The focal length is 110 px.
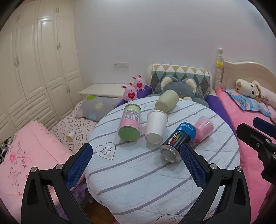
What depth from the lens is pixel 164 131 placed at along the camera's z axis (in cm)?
30.4

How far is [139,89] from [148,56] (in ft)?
1.760

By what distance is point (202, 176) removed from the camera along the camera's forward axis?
5.8 centimetres

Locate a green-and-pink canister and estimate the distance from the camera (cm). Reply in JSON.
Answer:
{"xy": [130, 123], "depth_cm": 30.3}

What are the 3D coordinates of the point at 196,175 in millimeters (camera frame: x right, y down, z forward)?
(52, 53, 69)

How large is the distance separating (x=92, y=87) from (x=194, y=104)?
5.090 ft

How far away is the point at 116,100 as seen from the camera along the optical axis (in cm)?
115.8

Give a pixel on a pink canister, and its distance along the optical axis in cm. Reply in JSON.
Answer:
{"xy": [202, 128], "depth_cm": 26.8}

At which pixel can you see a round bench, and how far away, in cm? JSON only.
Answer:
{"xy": [138, 172], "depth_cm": 23.4}

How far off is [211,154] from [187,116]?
19.9 cm

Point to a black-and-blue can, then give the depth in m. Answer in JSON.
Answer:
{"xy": [177, 142], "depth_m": 0.233}

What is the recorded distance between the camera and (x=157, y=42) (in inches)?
41.30

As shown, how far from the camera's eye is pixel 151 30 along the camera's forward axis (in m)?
0.986

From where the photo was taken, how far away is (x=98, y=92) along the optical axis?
1.396 m

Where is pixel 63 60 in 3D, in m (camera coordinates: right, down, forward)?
(-1.240, -0.924, 1.354)

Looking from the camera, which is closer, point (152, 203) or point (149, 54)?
point (152, 203)

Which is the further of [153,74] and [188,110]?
[153,74]

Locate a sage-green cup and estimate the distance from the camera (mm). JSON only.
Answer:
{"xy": [166, 101], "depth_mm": 417}

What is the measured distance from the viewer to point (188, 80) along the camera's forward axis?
0.912 m

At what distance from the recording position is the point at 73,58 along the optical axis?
1523mm

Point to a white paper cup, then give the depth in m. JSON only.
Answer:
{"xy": [156, 128], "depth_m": 0.294}

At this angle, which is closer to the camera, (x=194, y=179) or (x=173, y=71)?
(x=194, y=179)

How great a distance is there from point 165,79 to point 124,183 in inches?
39.14
